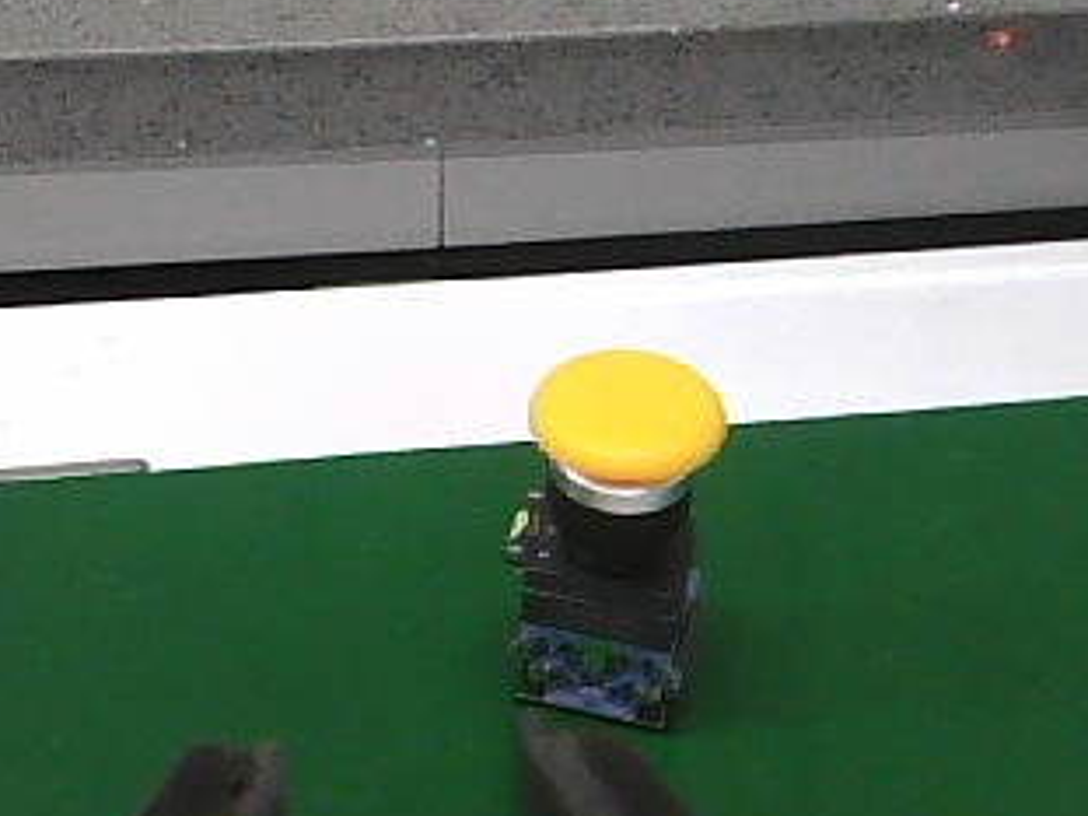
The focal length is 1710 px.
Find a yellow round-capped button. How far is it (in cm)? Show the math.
Pixel: (624, 418)
Endpoints: (533, 420), (725, 420)
Apparent size = 725 - 533 = 192 px
Physical size ~ 3.7 cm
Depth = focal length * physical size / apparent size = 1710 * 3.7 / 192 = 33.0 cm
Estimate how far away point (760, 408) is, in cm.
55.7
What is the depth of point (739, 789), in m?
0.349
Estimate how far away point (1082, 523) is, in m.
0.412
